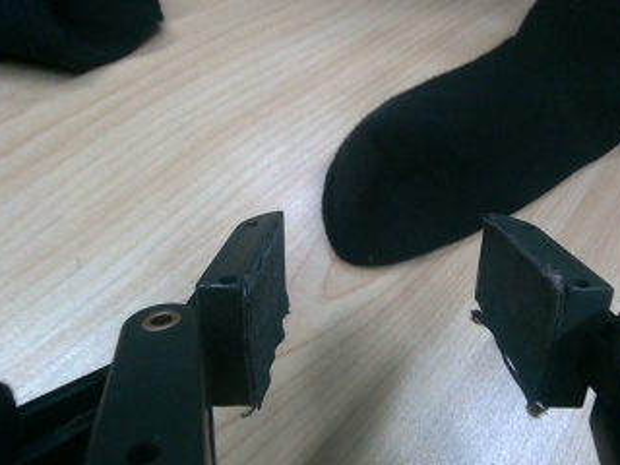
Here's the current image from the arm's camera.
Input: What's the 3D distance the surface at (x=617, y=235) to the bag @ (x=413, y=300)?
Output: No bag in view.
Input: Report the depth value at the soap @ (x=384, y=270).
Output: Can't see any soap.
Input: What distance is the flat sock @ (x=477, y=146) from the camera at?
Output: 171 mm.
